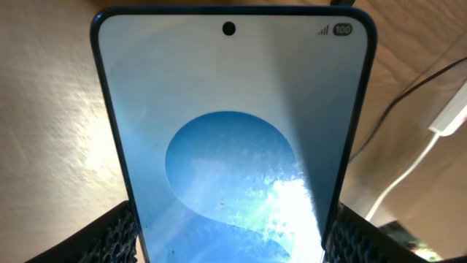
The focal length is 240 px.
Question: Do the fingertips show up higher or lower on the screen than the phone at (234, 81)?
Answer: In the photo, the fingertips appear lower than the phone at (234, 81).

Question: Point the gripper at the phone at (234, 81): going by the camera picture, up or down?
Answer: Going by the hand-eye camera, the hand must shift toward the phone up.

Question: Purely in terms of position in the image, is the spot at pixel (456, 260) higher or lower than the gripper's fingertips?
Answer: In the image, the spot at pixel (456, 260) appears lower than the gripper's fingertips.

